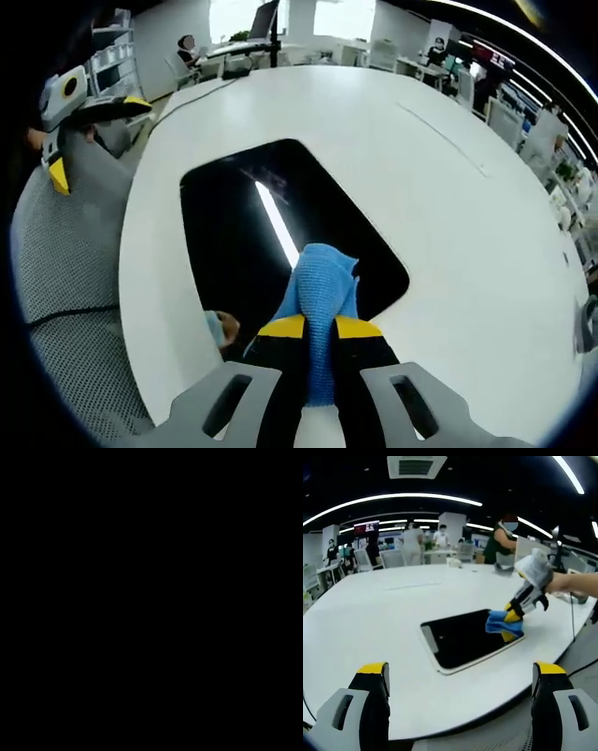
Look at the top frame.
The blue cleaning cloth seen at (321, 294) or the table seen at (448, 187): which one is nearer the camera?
the blue cleaning cloth
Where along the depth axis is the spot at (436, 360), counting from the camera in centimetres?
11.1 cm
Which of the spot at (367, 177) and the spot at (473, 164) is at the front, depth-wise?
the spot at (367, 177)
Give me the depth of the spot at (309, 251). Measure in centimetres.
12.5 cm
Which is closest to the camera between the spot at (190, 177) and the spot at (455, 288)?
the spot at (455, 288)
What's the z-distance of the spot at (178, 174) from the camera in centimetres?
20.0 cm
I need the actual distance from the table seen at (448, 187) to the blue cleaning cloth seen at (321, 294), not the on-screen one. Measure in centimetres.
23.9 cm
